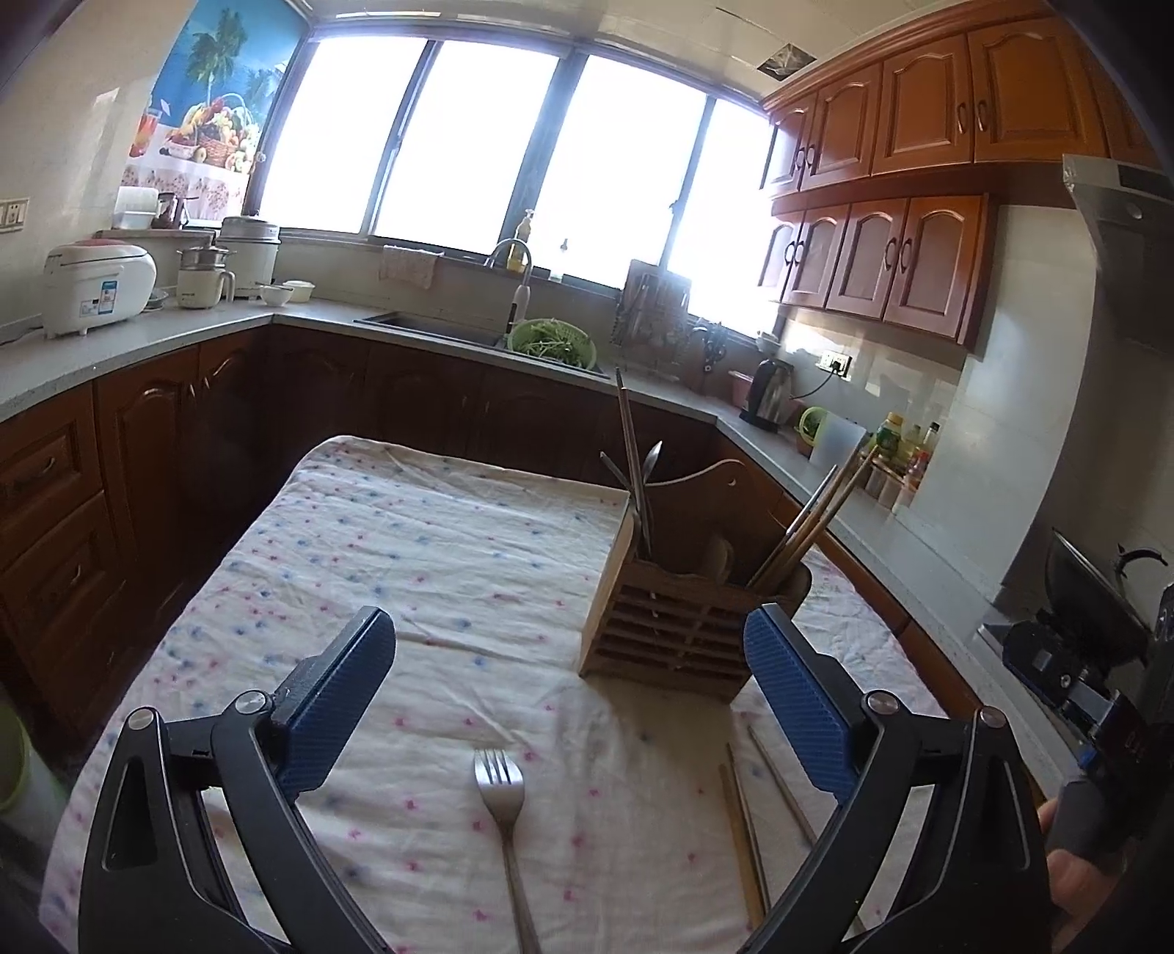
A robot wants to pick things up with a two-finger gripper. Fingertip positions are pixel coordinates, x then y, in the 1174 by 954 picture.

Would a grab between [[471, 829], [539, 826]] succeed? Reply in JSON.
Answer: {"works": false, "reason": "slips"}

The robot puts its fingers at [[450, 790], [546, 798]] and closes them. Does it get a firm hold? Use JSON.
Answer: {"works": true}

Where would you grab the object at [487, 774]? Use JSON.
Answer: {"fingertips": [[458, 790], [538, 796]]}

